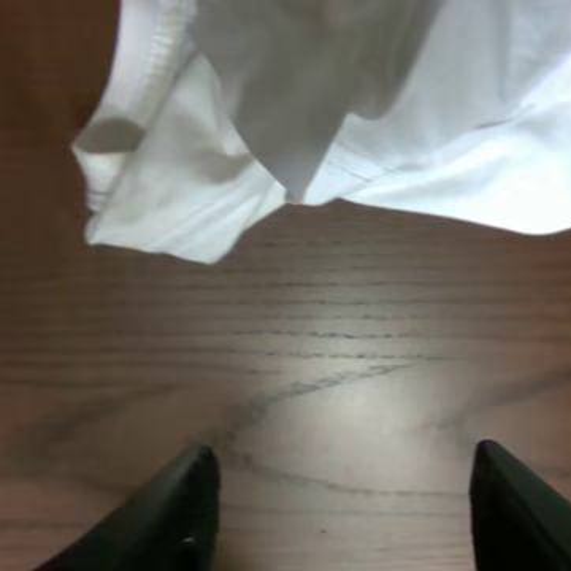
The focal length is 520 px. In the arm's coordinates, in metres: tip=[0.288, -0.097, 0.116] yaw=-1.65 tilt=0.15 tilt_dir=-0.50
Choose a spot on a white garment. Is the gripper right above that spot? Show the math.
White garment: pixel (538, 116)
Where the gripper would land: (312, 272)
Gap right in the picture: about 0.070 m
Gap up in the picture: about 0.062 m
Picture right, in the arm's axes = (cos(yaw), sin(yaw)) = (cos(-1.65), sin(-1.65)) = (-0.079, -0.997)
Picture up, in the arm's axes = (-sin(yaw), cos(yaw)) = (0.997, -0.079)
Move = gap right * picture right + gap up * picture up = 0.070 * (-0.079, -0.997) + 0.062 * (0.997, -0.079) = (0.056, -0.075) m
Target = tip + move = (0.288, -0.097) + (0.056, -0.075) = (0.344, -0.172) m
Distance to move = sqrt(0.056^2 + (-0.075)^2) = 0.094 m
Lined up (within 0.02 m)? 0.094 >= 0.02, so no
